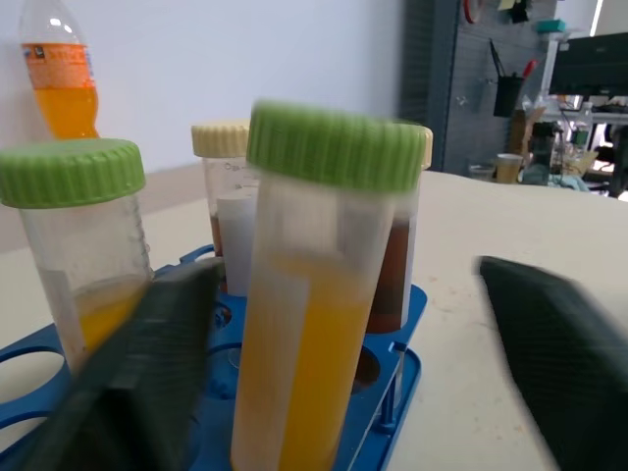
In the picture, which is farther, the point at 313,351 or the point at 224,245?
the point at 224,245

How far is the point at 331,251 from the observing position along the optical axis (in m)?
0.072

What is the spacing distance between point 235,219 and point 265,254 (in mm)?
89

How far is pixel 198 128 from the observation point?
0.148m

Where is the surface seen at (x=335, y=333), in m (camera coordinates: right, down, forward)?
(0.004, 0.020, 0.080)

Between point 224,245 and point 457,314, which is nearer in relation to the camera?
point 224,245

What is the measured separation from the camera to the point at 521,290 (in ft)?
0.262

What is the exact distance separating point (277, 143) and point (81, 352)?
0.090 m

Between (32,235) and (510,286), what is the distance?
0.115m

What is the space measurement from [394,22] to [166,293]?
1.163 metres

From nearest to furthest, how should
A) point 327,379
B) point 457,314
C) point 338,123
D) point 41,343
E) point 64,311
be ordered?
1. point 338,123
2. point 327,379
3. point 64,311
4. point 41,343
5. point 457,314

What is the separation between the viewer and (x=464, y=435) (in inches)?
6.02

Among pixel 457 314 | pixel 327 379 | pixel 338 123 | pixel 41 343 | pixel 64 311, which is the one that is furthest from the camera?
pixel 457 314

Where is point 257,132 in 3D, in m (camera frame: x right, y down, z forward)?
(-0.010, -0.018, 0.067)

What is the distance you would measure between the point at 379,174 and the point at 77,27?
499 millimetres

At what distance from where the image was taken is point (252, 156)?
0.069 metres

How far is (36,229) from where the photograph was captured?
9.4 centimetres

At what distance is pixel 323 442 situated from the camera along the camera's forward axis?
0.091 m

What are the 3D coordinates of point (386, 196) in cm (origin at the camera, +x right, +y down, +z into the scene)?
(1.3, -0.7, 7.0)

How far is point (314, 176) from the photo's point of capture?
0.214 feet

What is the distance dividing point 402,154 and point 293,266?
2.9 centimetres

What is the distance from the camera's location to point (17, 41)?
446mm

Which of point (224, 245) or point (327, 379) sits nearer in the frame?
point (327, 379)
